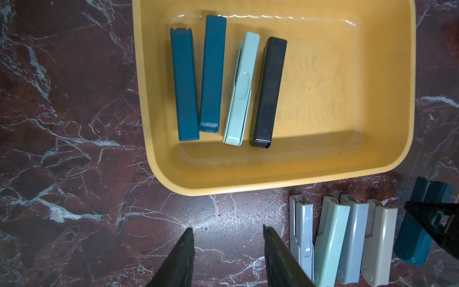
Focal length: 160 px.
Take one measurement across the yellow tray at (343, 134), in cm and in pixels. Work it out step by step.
Real span ~ 35.1 cm
Edges: (139, 97), (414, 97)
Span in the image = 414 - 139 = 275 px
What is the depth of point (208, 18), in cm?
20.5
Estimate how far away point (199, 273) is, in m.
0.26
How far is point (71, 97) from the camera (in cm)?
22.2
